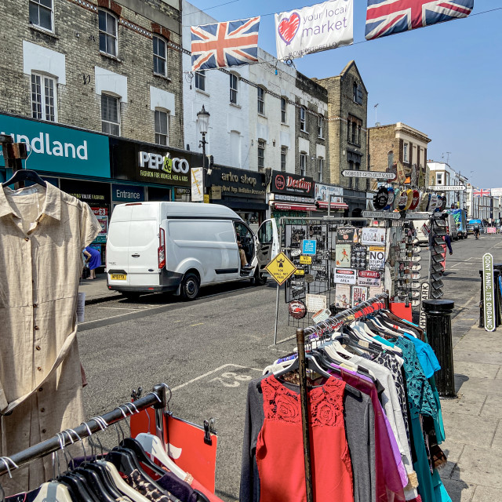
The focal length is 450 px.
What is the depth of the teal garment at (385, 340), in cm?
311.5
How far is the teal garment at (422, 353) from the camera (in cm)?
317.4
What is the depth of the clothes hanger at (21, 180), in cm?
256.6
